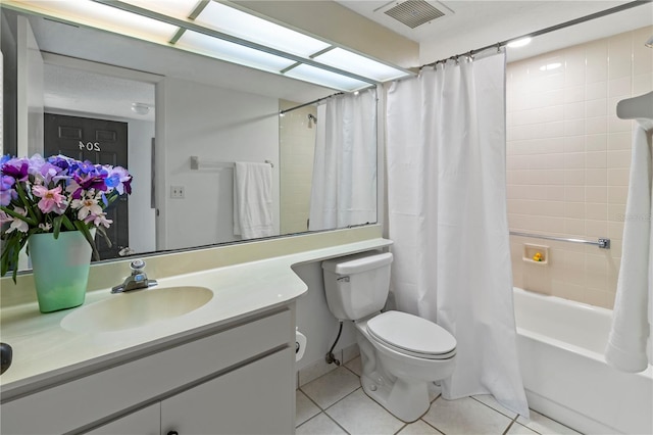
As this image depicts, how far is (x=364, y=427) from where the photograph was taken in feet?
5.30

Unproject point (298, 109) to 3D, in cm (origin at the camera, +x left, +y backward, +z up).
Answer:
(17, -188, 66)

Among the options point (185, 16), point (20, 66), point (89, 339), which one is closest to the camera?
point (89, 339)

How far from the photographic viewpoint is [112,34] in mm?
1238

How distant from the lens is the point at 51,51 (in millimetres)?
1132

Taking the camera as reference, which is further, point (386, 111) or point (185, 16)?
point (386, 111)

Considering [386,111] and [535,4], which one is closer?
[535,4]

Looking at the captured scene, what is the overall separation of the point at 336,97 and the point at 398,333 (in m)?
1.55

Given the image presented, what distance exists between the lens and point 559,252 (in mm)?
2289

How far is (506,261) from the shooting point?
1698 mm

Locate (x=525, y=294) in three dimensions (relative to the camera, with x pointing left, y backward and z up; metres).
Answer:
(-1.55, -2.37, -0.60)

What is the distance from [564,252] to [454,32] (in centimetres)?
175

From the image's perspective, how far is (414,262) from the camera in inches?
81.4

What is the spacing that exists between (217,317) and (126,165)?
798 mm

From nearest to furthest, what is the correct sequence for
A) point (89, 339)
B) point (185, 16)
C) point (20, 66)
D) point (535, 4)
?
point (89, 339) → point (20, 66) → point (185, 16) → point (535, 4)

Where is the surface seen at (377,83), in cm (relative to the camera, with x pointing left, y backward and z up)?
(-36, -216, 95)

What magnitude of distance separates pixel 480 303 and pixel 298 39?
183 cm

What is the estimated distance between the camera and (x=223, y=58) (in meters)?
1.55

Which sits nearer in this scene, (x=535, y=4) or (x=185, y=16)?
(x=185, y=16)

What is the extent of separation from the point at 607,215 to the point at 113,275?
9.48 ft

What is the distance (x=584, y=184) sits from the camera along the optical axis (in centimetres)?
217

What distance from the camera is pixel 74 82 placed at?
1168 millimetres

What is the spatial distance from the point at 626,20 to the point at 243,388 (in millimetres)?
2795
